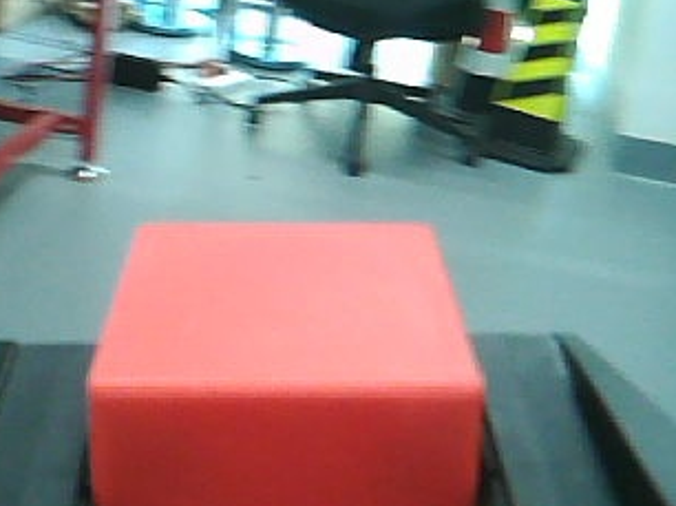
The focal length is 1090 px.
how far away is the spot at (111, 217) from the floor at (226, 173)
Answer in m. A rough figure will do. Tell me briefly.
0.4 m or so.
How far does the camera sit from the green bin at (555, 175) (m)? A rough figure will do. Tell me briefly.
I don't see a green bin.
